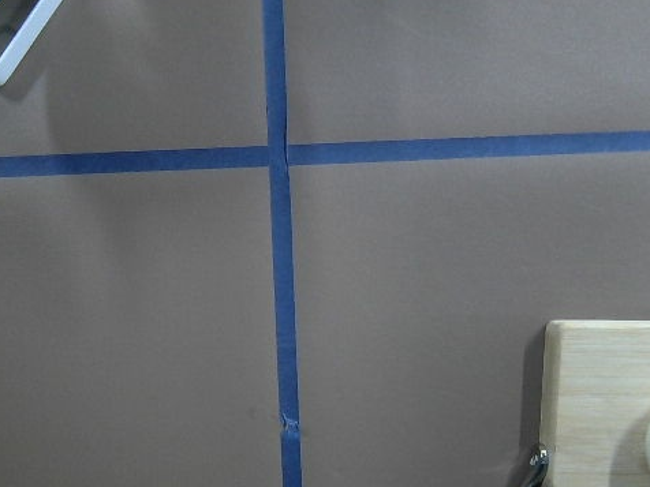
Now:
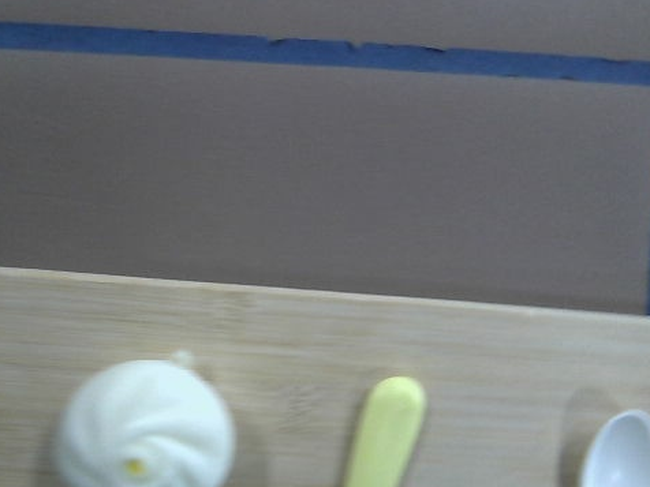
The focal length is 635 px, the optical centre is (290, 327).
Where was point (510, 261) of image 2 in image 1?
out of view
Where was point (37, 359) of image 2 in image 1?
[612, 388]
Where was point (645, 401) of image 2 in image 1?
out of view
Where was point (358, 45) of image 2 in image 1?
out of view
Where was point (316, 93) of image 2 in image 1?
out of view
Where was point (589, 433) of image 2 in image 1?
out of view
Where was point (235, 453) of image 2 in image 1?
out of view
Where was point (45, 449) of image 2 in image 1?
[619, 456]
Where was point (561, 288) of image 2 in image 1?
out of view
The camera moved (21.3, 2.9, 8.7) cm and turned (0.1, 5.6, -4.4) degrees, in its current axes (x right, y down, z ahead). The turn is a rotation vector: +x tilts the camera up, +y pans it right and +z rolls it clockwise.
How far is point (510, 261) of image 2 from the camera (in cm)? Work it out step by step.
Same point in image 1: out of view, so can't triangulate
Depth: about 26.0 cm
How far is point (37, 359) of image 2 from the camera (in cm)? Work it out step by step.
Same point in image 1: (612, 388)
Lens distortion: small
Without the rotation = (612, 388) rotated by (-0.1, -5.6, 4.4) degrees = (532, 408)
Disparity in x = 532 - 37 = 495 px
Pixels from centre = 532 - 290 = 242 px
Depth = (focal length * move right - pixels from centre * move ahead) / disparity = (635 * 21.3 - 242 * 8.7) / 495 = (13525.5 - 2105.4) / 495 = 11420.1 / 495 = 23.1 cm
